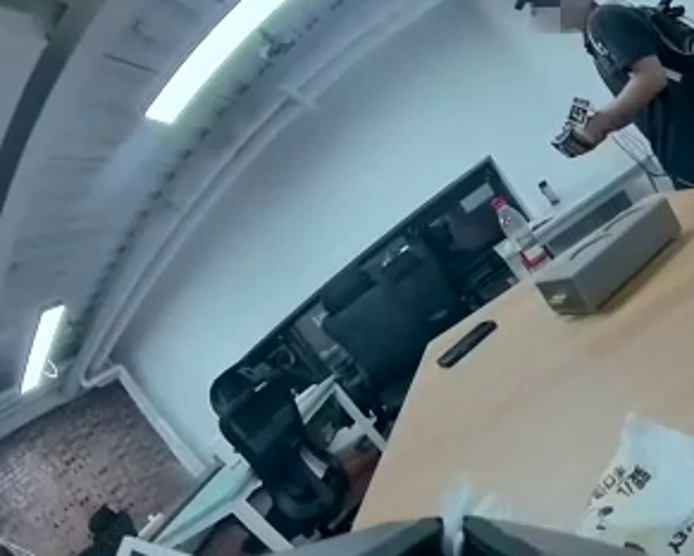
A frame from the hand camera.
> How far would I have to move to get from pixel column 356, row 101 to pixel column 294, row 110 in a straight line? I need it in metres.
0.55 m
> i need the depth for pixel column 294, row 110
I need it in metres.
2.60 m
> So how far away from us is pixel column 578, row 273 in this picture? I need it in metres.
0.44 m
> More than 6.9 m between the camera and pixel column 156, row 375? Yes or no?
no
